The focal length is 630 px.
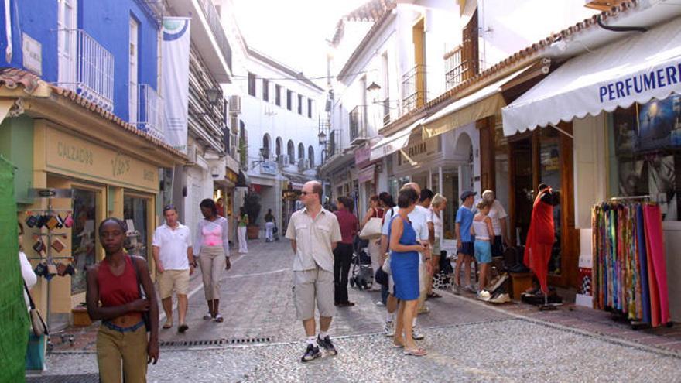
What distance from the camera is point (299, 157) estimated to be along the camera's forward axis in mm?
46312

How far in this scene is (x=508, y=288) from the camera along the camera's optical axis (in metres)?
9.23

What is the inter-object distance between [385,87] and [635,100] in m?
15.8

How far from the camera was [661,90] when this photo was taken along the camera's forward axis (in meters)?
5.88

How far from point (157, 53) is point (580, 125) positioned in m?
10.1

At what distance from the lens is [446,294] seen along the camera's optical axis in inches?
407

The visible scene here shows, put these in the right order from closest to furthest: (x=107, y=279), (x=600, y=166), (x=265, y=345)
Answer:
(x=107, y=279) < (x=265, y=345) < (x=600, y=166)

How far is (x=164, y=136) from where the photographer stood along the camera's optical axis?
14258 millimetres

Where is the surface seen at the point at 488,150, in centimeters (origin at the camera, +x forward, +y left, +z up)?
(1261, -297, 82)

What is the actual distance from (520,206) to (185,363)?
7454 millimetres

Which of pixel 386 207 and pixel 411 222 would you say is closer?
pixel 411 222

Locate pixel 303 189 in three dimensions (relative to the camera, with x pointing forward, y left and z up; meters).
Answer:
(6.28, 0.37, 0.02)

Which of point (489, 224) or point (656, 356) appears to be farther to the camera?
point (489, 224)

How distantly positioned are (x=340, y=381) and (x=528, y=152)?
747 cm

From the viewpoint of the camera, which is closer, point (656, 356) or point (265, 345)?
point (656, 356)

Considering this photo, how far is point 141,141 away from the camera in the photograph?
1068 centimetres

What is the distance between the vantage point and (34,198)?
728cm

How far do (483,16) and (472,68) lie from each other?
125 centimetres

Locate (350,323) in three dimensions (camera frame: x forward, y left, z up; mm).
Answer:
(8023, -133, -1688)

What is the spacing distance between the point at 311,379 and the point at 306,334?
136 cm

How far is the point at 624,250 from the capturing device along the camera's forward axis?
696cm

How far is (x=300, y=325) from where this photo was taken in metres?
8.12

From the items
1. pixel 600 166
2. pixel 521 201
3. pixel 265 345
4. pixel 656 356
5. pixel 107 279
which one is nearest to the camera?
pixel 107 279
